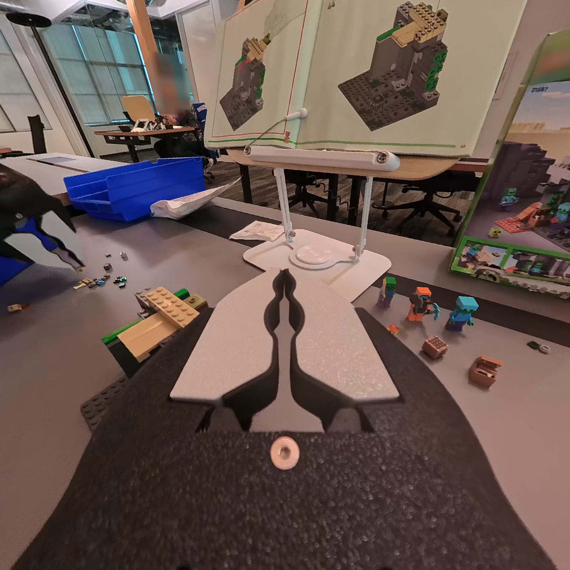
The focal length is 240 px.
In this image, the depth of the partly built model near (160, 317) is roughly 19.1 centimeters.
The distance from the white stand near (317, 259) to point (220, 106) is 28.7 centimeters.
In the real scene, point (222, 107) and the open instruction booklet near (339, 77) are separated by 19.3 centimeters, point to point.
